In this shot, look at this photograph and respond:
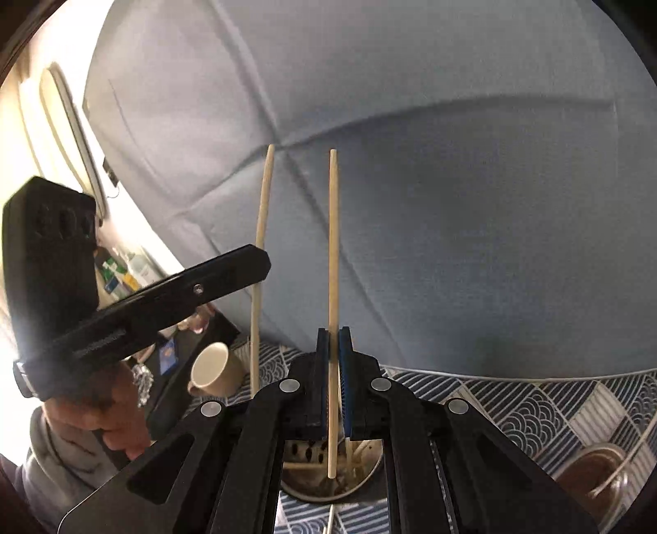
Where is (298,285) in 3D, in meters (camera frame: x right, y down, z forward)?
(-0.031, 0.013, 0.273)

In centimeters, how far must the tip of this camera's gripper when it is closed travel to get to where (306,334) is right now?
25.5

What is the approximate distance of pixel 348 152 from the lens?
0.444ft

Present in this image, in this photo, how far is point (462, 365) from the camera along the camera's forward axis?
0.256 m

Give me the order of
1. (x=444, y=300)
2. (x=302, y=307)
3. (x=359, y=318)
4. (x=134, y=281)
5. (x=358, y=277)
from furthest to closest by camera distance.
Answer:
(x=134, y=281) → (x=302, y=307) → (x=359, y=318) → (x=358, y=277) → (x=444, y=300)

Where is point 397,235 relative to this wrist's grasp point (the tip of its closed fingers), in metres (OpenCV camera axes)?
(0.046, -0.062, 0.037)

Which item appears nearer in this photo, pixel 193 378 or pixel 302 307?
pixel 302 307

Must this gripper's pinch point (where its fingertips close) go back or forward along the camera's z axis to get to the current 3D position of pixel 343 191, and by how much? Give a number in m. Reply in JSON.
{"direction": "forward", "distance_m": 0.029}

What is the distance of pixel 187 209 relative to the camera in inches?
10.57

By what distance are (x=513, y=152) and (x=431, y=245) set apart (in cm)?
8.3

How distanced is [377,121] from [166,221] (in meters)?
0.343

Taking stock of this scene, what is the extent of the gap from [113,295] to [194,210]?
0.708 m

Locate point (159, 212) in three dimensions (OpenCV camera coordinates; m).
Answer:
(-0.257, -0.092, 0.318)

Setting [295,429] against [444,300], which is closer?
[295,429]

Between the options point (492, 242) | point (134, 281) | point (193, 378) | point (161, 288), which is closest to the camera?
point (161, 288)

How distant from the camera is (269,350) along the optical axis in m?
0.466

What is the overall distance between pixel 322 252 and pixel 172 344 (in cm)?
49.5

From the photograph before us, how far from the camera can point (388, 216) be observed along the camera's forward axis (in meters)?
0.157

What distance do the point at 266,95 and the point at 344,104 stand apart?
53mm

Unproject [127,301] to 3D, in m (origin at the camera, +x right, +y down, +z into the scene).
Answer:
(-0.077, 0.011, 0.074)

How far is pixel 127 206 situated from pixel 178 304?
474 mm

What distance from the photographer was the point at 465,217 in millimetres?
131

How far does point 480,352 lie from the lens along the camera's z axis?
0.725 ft

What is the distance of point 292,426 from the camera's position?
6.7 centimetres

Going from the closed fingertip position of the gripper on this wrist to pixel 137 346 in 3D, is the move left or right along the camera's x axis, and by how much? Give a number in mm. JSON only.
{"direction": "left", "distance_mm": 73}

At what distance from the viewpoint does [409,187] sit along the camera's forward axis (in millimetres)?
135

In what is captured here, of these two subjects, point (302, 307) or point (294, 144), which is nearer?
point (294, 144)
